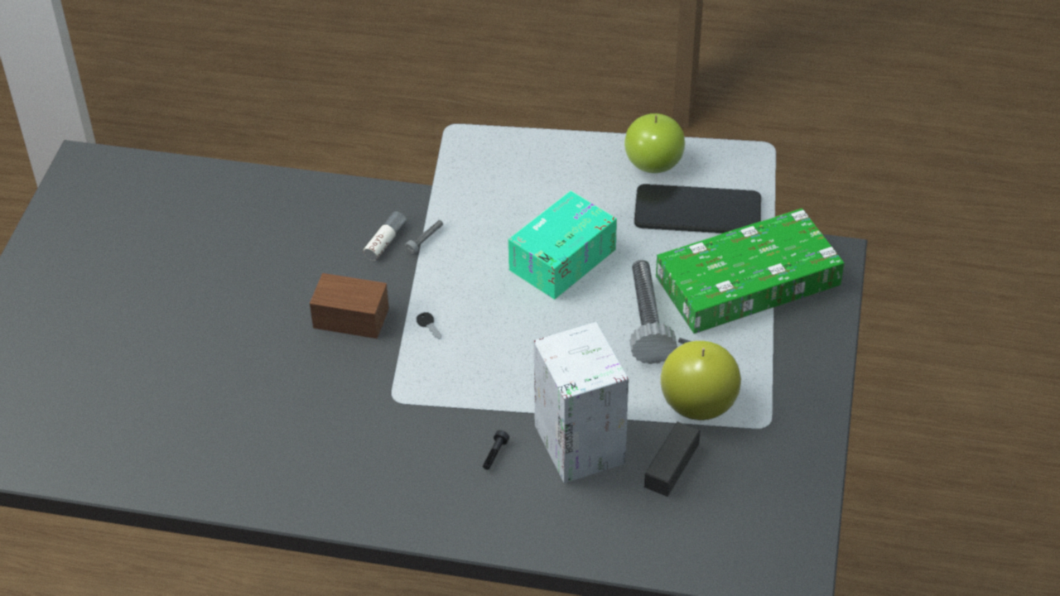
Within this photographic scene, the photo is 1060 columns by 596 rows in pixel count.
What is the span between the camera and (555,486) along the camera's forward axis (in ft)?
5.92

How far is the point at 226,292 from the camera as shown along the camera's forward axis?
199.1 cm

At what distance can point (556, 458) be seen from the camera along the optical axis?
180.7 cm

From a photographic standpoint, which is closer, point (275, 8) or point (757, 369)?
point (757, 369)

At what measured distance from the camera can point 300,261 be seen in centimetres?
202.1

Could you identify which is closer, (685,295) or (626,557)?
(626,557)

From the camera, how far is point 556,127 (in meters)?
3.59

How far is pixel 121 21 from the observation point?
382.9 centimetres

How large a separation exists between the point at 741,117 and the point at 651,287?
1713 mm

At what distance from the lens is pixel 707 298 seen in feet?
6.32

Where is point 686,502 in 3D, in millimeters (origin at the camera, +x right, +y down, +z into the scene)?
(153, 200, 1789)

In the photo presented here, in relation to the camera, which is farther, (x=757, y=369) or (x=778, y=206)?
(x=778, y=206)

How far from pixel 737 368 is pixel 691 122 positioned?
1813 mm

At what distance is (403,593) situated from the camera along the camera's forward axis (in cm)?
284.2

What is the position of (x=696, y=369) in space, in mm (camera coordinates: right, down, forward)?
(165, 71, 1809)

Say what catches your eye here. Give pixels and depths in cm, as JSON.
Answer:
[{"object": "battery", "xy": [384, 236], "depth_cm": 202.3}, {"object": "key", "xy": [428, 324], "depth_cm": 194.9}]

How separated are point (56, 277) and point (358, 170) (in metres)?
1.52

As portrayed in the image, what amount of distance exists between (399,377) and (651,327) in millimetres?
266
